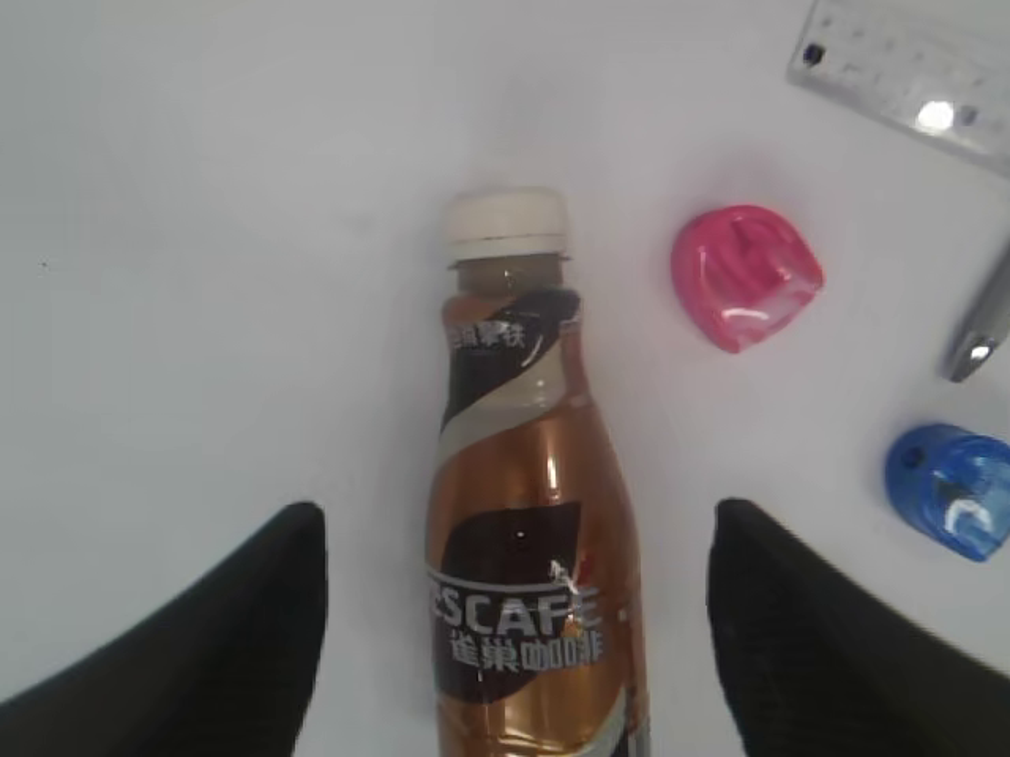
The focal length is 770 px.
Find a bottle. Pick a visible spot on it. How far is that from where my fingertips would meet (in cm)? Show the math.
Where the fingertips would meet: at (520, 557), depth ≈ 12.0 cm
Bottle: at (534, 576), depth ≈ 18.5 cm
Forward = object depth - fingertip depth = 18.5 - 12.0 = 6.5 cm
Right of the fingertips ≈ 0.4 cm
Down from the fingertips ≈ 2.1 cm
Distance = √(forward² + right² + down²) = √(6.5² + 0.4² + 2.1²) = 6.8 cm
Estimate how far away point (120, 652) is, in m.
0.078
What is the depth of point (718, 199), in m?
0.238
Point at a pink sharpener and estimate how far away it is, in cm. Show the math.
Location: (745, 268)
Opposite edges: (700, 216), (784, 327)
Size in the image = √((784 - 700)² + (327 - 216)²) = 139 px
Physical size ≈ 4.2 cm
Depth = focal length · physical size / size in the image = 770 · 4.2 / 139 = 23.3 cm
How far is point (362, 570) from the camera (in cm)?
23.8
